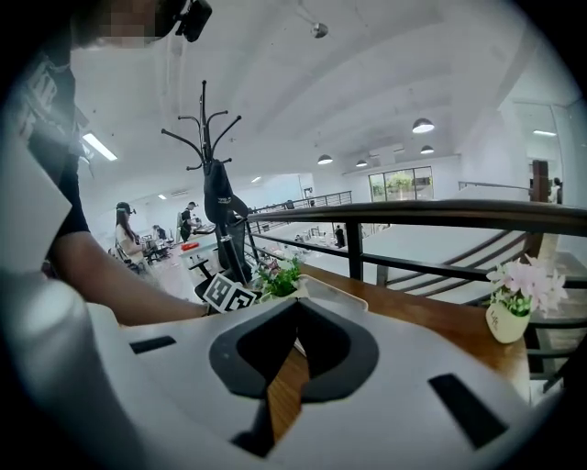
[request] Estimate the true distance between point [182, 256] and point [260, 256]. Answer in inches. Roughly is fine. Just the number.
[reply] 41
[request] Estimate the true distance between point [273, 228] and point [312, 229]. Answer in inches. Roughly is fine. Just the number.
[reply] 51
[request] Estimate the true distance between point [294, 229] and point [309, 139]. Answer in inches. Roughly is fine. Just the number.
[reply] 128
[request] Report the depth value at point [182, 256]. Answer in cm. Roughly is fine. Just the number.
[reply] 150
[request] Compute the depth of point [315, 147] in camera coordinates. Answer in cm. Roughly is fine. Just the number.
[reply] 473
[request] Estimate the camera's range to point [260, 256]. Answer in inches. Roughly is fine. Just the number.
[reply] 70
